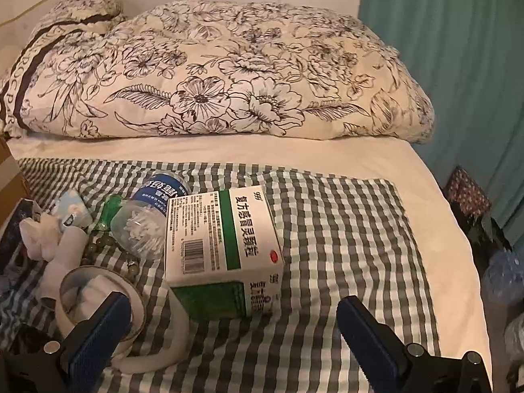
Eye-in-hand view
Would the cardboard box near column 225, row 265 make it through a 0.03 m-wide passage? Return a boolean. False
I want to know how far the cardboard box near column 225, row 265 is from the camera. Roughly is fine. Around 15 cm.
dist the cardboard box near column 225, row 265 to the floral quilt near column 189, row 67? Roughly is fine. ~39 cm
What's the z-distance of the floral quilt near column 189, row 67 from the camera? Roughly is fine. The floral quilt near column 189, row 67 sits about 38 cm away.
